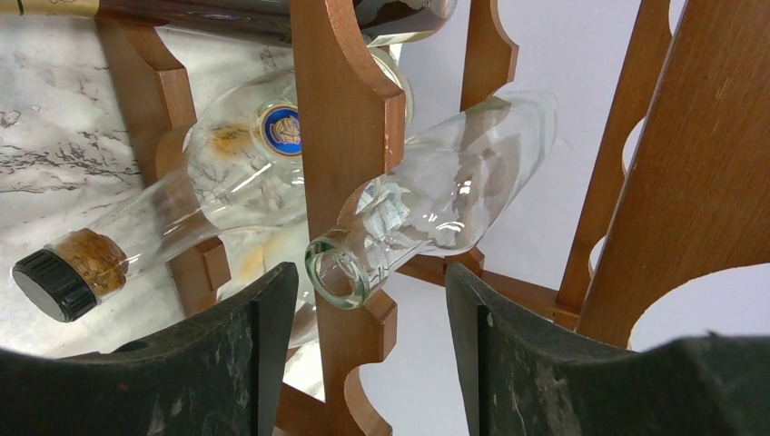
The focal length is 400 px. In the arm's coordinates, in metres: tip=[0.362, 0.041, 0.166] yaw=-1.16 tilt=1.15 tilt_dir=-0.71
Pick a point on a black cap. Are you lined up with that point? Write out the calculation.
Black cap: at (49, 281)
Going straight down, the gripper lands at: (373, 270)
Offset right in the image ≈ -0.062 m
Offset up in the image ≈ 0.004 m
Image right, in the arm's axes = (cos(yaw), sin(yaw)) = (cos(-1.16), sin(-1.16)) = (0.399, -0.917)
Image up, in the arm's axes = (-sin(yaw), cos(yaw)) = (0.917, 0.399)
Move = offset right × image right + offset up × image up = -0.062 × (0.399, -0.917) + 0.004 × (0.917, 0.399) = (-0.021, 0.058) m
Target = tip + move = (0.362, 0.041) + (-0.021, 0.058) = (0.341, 0.099) m
Distance to move = √((-0.021)² + 0.058²) = 0.062 m
Lined up (within 0.02 m)? 0.062 ≥ 0.02, so no
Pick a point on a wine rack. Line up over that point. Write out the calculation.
Wine rack: at (658, 247)
Going straight down, the gripper lands at: (373, 270)
Offset right in the image ≈ 0.008 m
Offset up in the image ≈ 0.027 m
Image right, in the arm's axes = (cos(yaw), sin(yaw)) = (cos(-1.16), sin(-1.16)) = (0.399, -0.917)
Image up, in the arm's axes = (-sin(yaw), cos(yaw)) = (0.917, 0.399)
Move = offset right × image right + offset up × image up = 0.008 × (0.399, -0.917) + 0.027 × (0.917, 0.399) = (0.028, 0.003) m
Target = tip + move = (0.362, 0.041) + (0.028, 0.003) = (0.390, 0.044) m
Distance to move = √(0.028² + 0.003²) = 0.028 m
Already lined up (within 0.02 m)? 0.028 ≥ 0.02, so no
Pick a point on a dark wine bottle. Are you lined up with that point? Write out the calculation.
Dark wine bottle: at (397, 22)
Going straight down, the gripper lands at: (373, 270)
Offset right in the image ≈ 0.171 m
Offset up in the image ≈ 0.086 m
Image right, in the arm's axes = (cos(yaw), sin(yaw)) = (cos(-1.16), sin(-1.16)) = (0.399, -0.917)
Image up, in the arm's axes = (-sin(yaw), cos(yaw)) = (0.917, 0.399)
Move = offset right × image right + offset up × image up = 0.171 × (0.399, -0.917) + 0.086 × (0.917, 0.399) = (0.147, -0.122) m
Target = tip + move = (0.362, 0.041) + (0.147, -0.122) = (0.509, -0.081) m
Distance to move = √(0.147² + (-0.122)²) = 0.191 m
Lined up (within 0.02 m)? 0.191 ≥ 0.02, so no
